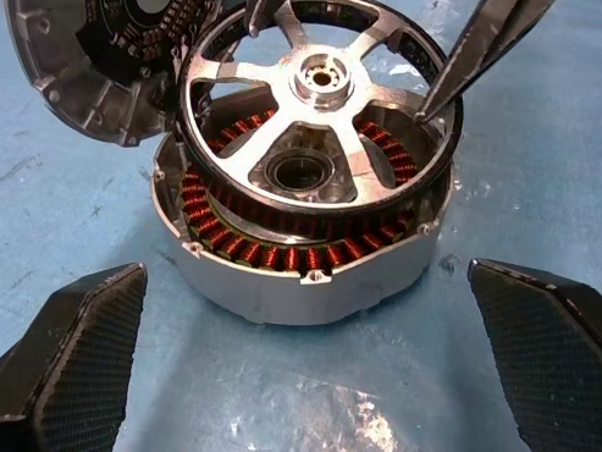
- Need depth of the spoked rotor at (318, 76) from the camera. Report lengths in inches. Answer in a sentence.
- The distance from the camera to the spoked rotor at (318, 76) is 5.4 inches.
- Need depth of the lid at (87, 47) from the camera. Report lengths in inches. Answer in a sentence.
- The distance from the camera to the lid at (87, 47) is 4.8 inches.
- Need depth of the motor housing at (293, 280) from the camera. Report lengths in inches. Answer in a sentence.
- The distance from the camera to the motor housing at (293, 280) is 4.8 inches.
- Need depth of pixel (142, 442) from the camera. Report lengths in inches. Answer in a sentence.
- The distance from the camera to pixel (142, 442) is 4.9 inches.
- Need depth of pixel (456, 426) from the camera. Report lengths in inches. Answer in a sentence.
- The distance from the camera to pixel (456, 426) is 4.9 inches.
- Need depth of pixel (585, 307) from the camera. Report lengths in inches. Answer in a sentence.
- The distance from the camera to pixel (585, 307) is 3.0 inches.
